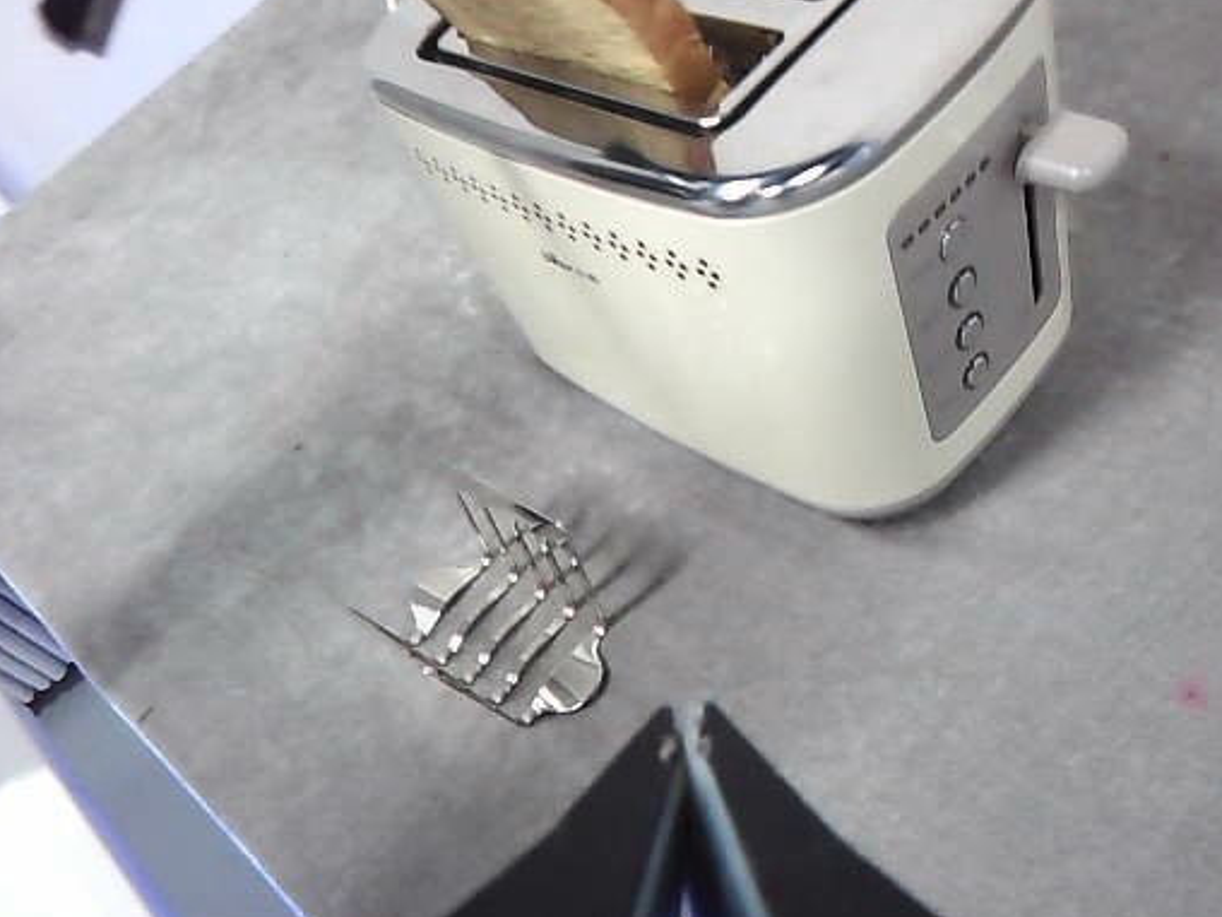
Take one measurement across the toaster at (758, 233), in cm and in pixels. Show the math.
True span ≈ 24.1 cm
Edges: (460, 233), (1066, 233)
Apparent span = 1066 - 460 = 606 px
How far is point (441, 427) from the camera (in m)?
0.558
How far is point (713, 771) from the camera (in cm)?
10.9
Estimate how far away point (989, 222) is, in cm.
35.3
